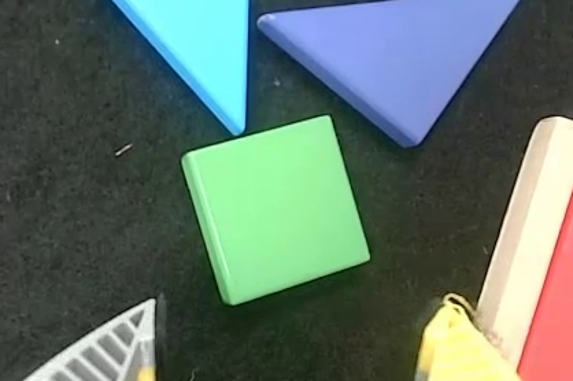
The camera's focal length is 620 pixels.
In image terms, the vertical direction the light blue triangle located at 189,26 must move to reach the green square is down.
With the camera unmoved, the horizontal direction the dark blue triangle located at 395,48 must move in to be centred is left.
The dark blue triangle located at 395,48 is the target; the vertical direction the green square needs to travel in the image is up.
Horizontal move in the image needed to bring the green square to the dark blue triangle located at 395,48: right.
